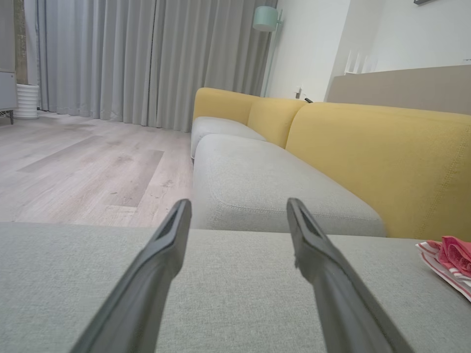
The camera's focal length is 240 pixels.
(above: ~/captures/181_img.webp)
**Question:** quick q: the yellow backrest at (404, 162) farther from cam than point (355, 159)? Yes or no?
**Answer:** No

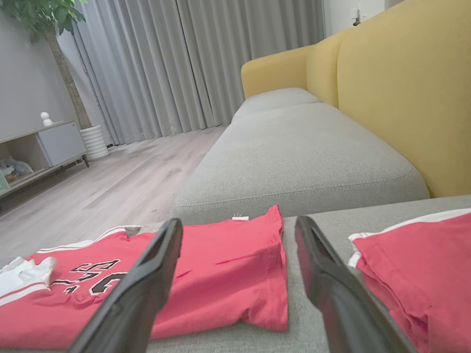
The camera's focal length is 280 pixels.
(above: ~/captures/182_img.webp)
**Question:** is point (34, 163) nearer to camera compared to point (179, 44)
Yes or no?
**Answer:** Yes

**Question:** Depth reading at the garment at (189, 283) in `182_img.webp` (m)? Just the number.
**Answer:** 0.25

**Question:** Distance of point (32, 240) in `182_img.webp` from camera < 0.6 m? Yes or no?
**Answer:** No

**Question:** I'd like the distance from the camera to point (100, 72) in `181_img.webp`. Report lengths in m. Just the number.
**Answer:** 3.20

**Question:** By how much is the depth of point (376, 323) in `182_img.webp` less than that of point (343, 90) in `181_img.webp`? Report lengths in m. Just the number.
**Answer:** 1.59

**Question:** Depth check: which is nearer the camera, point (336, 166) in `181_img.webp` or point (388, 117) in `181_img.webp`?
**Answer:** point (388, 117) in `181_img.webp`

